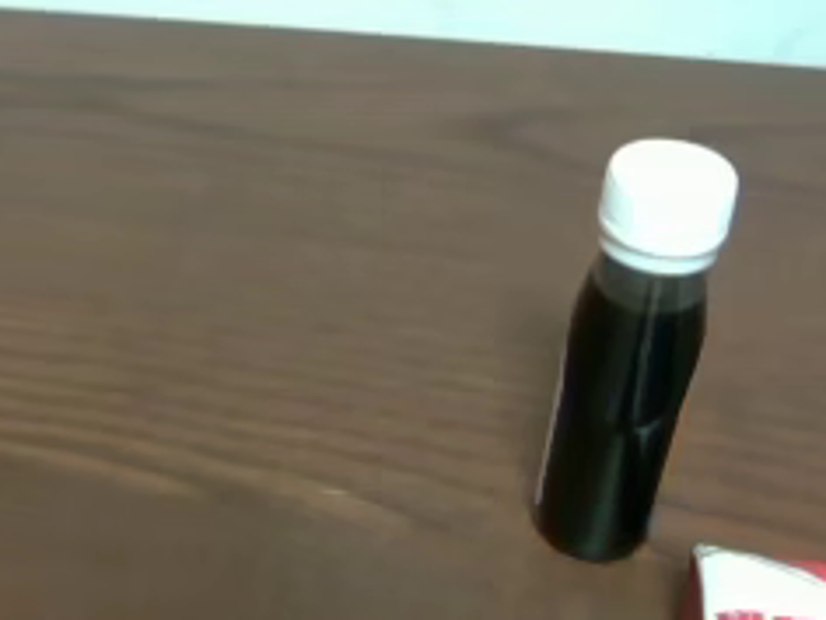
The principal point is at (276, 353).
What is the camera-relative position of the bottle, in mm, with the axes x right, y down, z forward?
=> (87, -38, 253)
